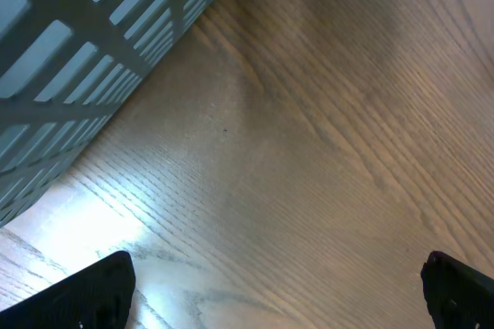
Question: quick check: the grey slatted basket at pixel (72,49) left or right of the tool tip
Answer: Going by the photo, left.

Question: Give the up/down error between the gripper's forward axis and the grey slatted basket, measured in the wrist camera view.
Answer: About 6.2 cm up.

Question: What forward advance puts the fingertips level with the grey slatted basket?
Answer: Approx. 4.7 cm.

